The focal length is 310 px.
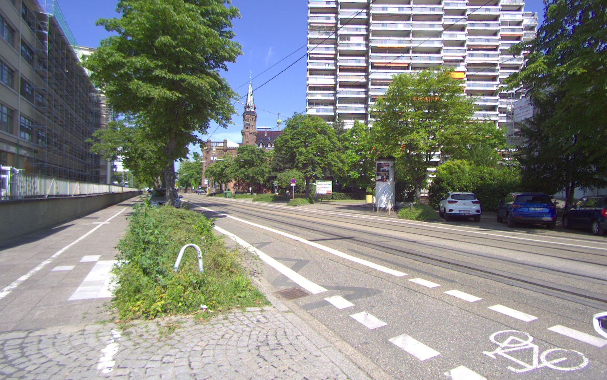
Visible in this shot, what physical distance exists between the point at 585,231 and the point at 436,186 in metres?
14.0

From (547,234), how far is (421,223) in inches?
184

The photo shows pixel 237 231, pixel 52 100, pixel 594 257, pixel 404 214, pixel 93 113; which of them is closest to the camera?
pixel 594 257

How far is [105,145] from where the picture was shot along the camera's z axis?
2313 centimetres

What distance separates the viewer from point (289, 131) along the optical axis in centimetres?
3789

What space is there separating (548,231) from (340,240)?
9624 mm

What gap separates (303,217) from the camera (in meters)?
16.9

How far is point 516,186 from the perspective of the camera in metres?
20.5

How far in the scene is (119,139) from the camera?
22116 mm

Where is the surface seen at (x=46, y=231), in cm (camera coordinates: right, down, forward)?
(-783, 113, 939)

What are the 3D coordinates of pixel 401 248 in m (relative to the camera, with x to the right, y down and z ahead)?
(2.42, 1.36, 7.87)

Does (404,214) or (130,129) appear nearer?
(404,214)

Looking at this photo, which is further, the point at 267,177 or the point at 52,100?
the point at 267,177

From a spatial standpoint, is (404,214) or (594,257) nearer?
(594,257)

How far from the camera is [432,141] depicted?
20.6 m

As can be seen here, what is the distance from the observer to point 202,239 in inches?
287

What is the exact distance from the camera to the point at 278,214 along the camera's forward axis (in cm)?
1826

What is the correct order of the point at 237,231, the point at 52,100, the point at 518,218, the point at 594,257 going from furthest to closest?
the point at 52,100 → the point at 518,218 → the point at 237,231 → the point at 594,257

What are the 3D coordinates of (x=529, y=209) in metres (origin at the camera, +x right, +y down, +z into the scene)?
(9.99, 0.72, 13.90)

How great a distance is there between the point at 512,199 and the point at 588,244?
17.9ft

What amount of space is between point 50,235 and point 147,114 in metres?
5.47

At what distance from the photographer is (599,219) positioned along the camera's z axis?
11.7 meters

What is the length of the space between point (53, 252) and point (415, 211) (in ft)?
56.7
